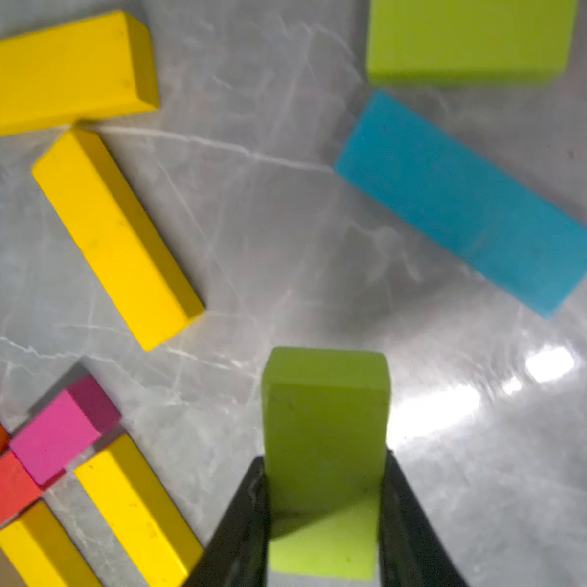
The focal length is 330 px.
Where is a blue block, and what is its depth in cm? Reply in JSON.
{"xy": [506, 231], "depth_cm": 11.0}
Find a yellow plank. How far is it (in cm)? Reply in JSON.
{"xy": [118, 480], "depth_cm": 17.2}
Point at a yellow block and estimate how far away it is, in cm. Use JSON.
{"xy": [89, 192], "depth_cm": 14.1}
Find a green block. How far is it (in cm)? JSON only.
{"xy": [434, 41], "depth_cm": 10.6}
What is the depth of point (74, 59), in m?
0.13
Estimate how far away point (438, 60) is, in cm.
10.6
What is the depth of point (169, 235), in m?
0.15
